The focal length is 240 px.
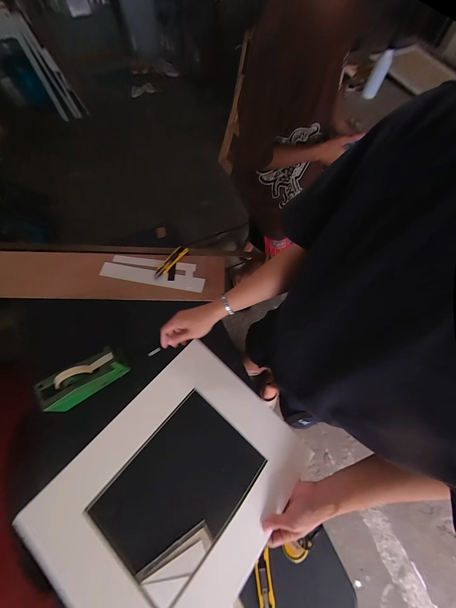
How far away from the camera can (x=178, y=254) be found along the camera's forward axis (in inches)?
33.59

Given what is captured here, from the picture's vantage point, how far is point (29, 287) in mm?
806

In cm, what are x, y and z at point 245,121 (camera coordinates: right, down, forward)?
(5.3, -54.2, 70.9)

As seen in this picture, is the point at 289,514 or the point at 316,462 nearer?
the point at 289,514

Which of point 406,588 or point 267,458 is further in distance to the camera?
point 406,588

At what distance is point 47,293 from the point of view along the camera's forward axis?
809 millimetres

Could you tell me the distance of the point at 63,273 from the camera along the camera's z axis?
0.841 metres

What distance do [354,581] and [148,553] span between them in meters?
1.138

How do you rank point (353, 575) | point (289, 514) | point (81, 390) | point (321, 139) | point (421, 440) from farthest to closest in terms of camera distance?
point (353, 575), point (321, 139), point (81, 390), point (289, 514), point (421, 440)

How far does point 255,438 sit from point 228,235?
152.7cm

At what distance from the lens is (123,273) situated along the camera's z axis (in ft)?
2.739

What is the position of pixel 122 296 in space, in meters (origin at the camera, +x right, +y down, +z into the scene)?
(-0.359, -0.026, 0.807)

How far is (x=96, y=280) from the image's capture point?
82.3cm

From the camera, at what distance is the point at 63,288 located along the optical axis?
817mm

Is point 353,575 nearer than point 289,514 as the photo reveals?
No

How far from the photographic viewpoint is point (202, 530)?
22.39 inches

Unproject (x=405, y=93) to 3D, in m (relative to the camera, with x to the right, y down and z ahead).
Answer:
(1.018, -1.209, 1.367)

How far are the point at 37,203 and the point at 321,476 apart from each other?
2336 mm

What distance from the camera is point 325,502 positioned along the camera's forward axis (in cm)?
43.2

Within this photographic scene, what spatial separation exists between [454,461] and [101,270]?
930 mm

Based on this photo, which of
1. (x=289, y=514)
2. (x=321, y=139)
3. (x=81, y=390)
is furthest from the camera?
(x=321, y=139)

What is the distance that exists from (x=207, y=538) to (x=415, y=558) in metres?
1.257
